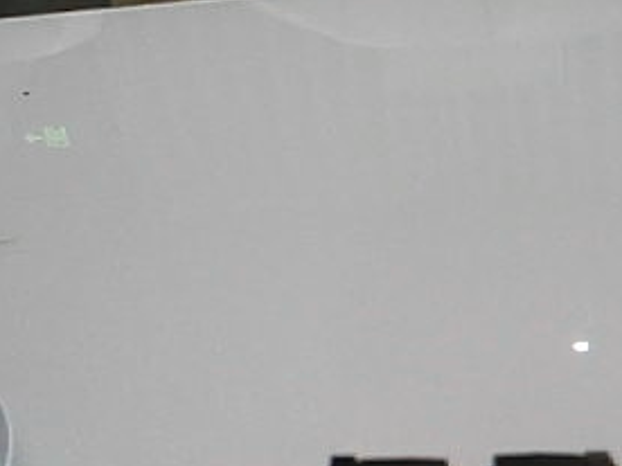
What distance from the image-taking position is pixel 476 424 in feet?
1.273

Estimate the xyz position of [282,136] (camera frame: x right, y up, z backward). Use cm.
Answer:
(-1.6, 5.5, -64.2)

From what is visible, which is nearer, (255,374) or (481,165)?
(255,374)

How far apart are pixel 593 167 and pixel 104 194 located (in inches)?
10.15

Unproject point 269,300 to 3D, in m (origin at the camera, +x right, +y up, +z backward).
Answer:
(-0.018, -0.029, -0.486)

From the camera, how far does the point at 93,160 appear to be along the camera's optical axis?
25.64 inches

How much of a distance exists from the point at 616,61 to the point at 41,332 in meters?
0.375

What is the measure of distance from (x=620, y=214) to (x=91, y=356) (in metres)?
0.240

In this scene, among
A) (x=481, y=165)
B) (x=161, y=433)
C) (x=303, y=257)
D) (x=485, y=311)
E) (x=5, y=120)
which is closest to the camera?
(x=161, y=433)

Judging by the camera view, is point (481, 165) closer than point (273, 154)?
Yes

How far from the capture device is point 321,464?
0.384 metres

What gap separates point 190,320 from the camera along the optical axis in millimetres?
482

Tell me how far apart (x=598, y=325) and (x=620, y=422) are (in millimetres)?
59

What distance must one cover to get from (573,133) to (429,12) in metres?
0.248

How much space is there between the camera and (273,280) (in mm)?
500

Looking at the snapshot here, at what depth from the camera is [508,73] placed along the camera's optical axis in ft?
2.210

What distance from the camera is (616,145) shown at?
0.562 metres

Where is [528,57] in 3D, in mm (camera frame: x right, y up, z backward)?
(137, 111, -691)

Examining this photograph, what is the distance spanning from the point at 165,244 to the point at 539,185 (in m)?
0.184

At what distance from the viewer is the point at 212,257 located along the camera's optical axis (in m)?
0.526

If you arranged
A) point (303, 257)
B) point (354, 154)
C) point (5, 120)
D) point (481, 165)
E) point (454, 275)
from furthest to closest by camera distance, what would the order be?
point (5, 120), point (354, 154), point (481, 165), point (303, 257), point (454, 275)

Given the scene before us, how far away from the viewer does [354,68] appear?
2.366 feet

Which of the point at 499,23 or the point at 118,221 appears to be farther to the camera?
the point at 499,23
